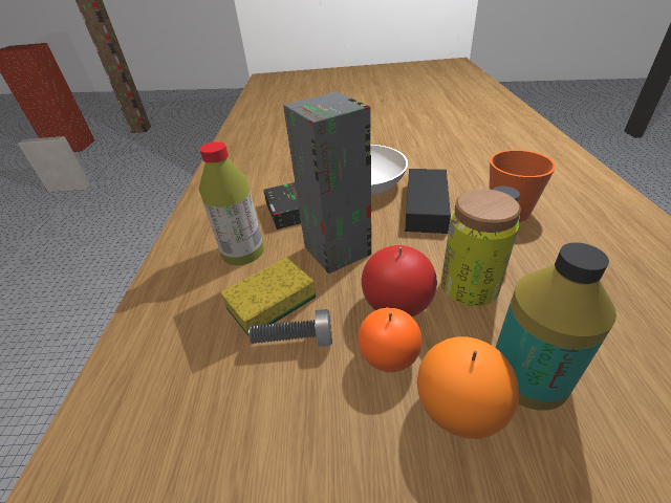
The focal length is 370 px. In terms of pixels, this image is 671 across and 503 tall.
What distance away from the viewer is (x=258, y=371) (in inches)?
14.98

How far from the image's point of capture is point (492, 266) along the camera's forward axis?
15.07 inches

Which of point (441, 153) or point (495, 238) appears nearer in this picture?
point (495, 238)

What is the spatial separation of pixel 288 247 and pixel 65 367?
1082 mm

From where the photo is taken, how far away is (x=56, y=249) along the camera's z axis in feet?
5.51

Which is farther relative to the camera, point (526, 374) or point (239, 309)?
point (239, 309)

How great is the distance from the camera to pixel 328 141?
381 millimetres

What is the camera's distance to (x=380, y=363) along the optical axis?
342 millimetres

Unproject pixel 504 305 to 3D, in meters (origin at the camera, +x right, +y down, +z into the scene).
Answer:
(0.193, 0.062, 0.426)

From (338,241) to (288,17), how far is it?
1075mm

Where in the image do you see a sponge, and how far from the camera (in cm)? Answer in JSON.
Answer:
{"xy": [268, 294], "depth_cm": 42.2}

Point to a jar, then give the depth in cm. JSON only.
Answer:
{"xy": [479, 245], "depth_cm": 36.8}

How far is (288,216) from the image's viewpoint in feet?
1.85

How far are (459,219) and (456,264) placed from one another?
53 millimetres

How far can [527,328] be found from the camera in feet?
0.94

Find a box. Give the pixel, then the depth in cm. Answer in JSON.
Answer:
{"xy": [332, 176], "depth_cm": 40.7}

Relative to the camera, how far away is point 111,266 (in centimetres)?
155.9

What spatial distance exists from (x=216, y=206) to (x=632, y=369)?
0.47 metres

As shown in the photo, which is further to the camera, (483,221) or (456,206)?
(456,206)

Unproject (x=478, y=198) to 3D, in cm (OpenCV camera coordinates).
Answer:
(14.6, -5.4, 38.1)
